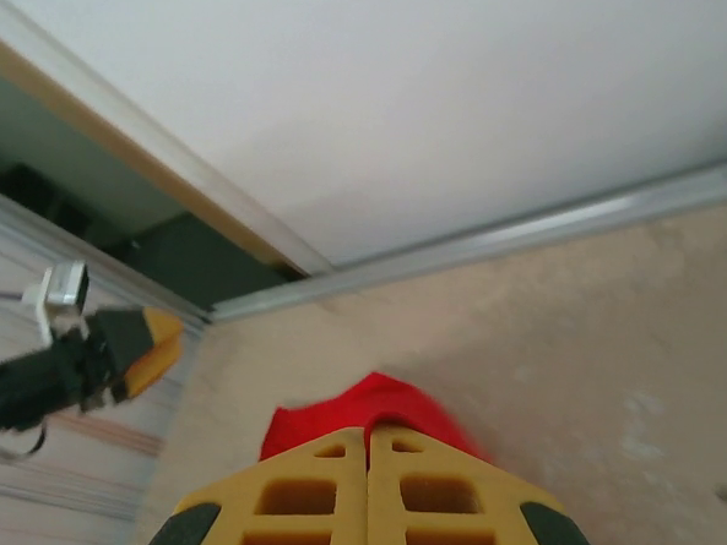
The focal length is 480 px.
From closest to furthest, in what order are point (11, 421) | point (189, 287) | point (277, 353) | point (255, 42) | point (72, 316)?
point (11, 421), point (72, 316), point (255, 42), point (277, 353), point (189, 287)

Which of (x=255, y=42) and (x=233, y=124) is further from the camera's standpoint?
(x=233, y=124)

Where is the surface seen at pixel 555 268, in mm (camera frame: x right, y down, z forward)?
(215, -4, 536)

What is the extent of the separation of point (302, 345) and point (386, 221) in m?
0.229

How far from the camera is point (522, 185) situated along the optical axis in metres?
0.616

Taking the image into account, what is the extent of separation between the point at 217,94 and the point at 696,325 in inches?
22.24

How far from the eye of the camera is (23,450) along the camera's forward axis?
715 millimetres

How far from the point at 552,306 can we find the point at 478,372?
0.349 ft

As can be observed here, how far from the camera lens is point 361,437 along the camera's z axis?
85 millimetres

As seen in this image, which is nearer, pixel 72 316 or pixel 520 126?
pixel 72 316

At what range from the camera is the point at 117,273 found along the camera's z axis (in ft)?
2.811

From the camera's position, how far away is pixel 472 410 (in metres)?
0.508

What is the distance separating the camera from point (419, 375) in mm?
573

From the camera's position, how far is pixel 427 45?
479mm

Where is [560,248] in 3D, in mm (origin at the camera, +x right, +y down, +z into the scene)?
(224, -28, 545)

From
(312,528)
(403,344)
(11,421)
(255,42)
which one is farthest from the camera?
(403,344)

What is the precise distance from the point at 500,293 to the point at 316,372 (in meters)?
0.281

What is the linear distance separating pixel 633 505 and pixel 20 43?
0.797 meters

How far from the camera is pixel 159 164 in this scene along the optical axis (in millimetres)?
715

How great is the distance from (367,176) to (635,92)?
327 mm

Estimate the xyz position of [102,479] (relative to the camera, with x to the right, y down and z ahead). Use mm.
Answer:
(-429, 341, 790)

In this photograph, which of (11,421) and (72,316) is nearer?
(11,421)

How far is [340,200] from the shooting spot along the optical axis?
2.349 ft
